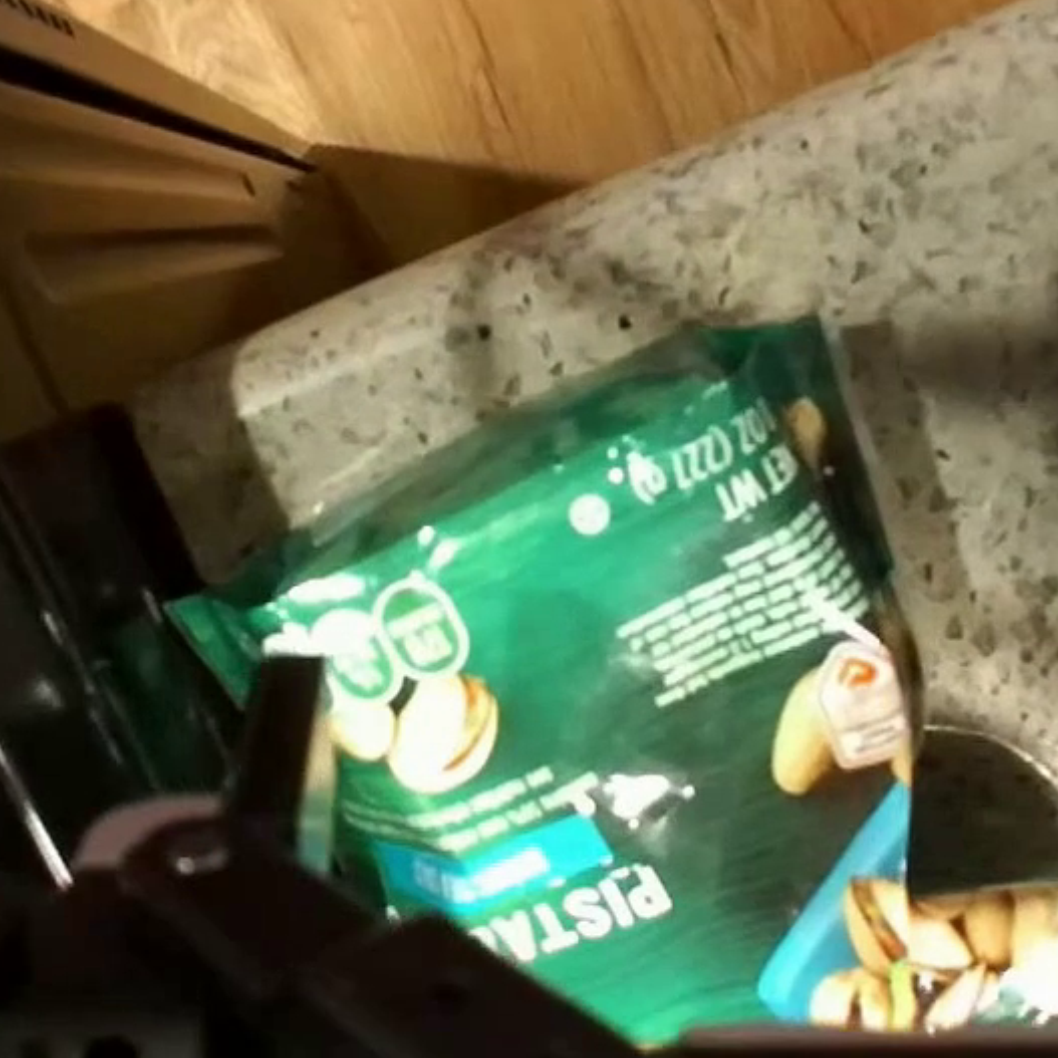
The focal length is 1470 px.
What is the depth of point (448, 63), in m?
1.034
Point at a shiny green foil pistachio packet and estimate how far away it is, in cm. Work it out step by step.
Location: (591, 609)
Endpoints: (475, 432), (770, 950)
Span in pixels = sqrt((770 - 475)**2 + (950 - 432)**2) = 596 px
Actual span ~ 9.3 cm
Depth = focal length * actual span / span in pixels = 1470 * 9.3 / 596 = 22.9 cm
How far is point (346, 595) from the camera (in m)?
0.212
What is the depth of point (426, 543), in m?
0.209
